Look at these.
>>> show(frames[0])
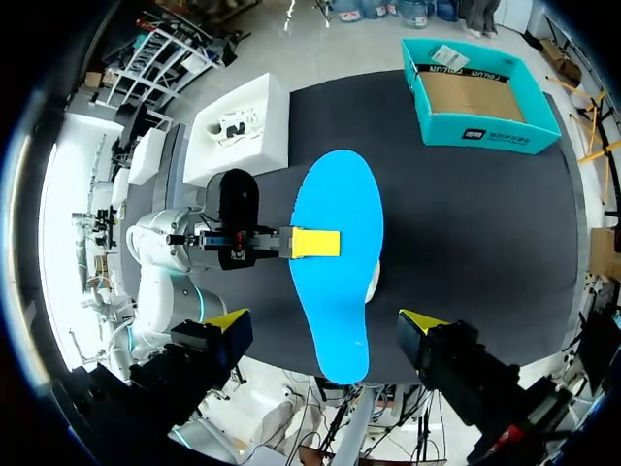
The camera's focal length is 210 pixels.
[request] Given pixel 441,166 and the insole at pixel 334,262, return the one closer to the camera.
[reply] Going with the insole at pixel 334,262.
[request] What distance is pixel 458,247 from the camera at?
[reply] About 43.0 centimeters from the camera.
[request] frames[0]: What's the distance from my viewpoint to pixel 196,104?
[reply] I'd estimate 205.0 centimeters.
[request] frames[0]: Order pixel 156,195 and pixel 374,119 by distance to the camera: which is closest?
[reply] Looks like pixel 374,119.
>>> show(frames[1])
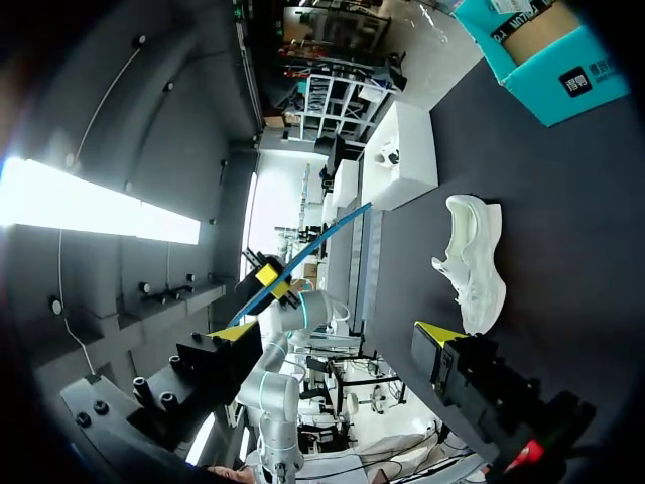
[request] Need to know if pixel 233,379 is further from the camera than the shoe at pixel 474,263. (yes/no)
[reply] no
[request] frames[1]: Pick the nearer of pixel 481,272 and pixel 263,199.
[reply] Pretty sure it's pixel 481,272.
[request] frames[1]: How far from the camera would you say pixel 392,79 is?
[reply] Somewhere near 235.1 centimeters.
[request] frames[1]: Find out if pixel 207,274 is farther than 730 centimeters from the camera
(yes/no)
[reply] no
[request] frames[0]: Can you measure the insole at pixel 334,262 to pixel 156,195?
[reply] 134.9 centimeters
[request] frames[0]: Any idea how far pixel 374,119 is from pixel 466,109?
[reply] ~29.1 centimeters
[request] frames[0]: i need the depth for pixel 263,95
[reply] Approximately 53.4 centimeters.
